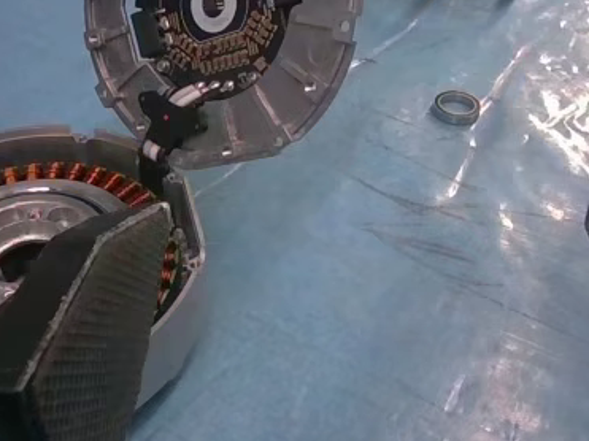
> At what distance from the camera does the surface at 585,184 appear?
0.23 meters
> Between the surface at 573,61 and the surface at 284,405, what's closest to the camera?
The surface at 284,405
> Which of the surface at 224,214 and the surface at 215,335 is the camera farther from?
The surface at 224,214
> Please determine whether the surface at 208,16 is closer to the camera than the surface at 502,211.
Yes
